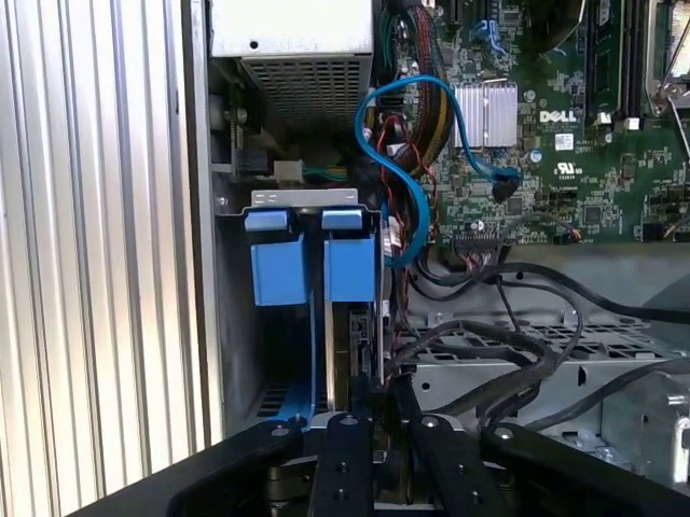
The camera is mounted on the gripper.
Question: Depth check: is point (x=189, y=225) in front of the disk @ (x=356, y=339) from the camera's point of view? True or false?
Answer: False.

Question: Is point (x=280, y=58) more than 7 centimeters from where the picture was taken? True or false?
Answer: True.

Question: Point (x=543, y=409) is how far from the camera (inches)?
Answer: Looks like 9.5 inches.

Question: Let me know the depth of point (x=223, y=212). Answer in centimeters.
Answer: It's about 17.6 centimeters away.

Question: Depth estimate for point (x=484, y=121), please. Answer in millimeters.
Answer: Close to 300 millimeters.

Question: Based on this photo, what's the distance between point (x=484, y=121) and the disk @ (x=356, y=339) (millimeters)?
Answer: I'd say 199 millimeters.

